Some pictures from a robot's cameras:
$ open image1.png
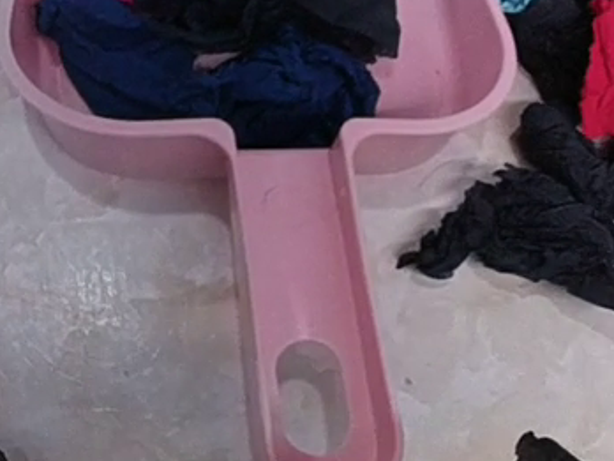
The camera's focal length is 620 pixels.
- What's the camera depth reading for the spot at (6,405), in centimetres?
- 14 cm
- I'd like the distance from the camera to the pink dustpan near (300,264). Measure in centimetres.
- 13 cm
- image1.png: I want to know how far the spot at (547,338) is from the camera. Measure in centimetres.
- 17 cm
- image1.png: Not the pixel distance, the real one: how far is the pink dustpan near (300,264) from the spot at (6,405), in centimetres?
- 8 cm
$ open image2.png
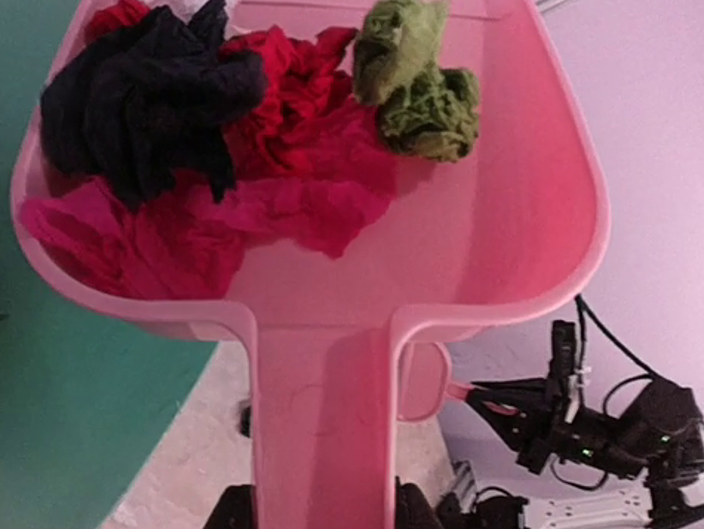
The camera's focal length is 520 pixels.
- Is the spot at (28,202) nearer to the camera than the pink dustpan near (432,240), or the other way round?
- the spot at (28,202)
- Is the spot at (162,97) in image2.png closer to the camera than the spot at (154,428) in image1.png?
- yes
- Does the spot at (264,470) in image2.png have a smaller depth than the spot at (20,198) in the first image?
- yes
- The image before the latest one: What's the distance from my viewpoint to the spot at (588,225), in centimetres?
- 16 cm
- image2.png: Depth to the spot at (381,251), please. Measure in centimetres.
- 14 cm
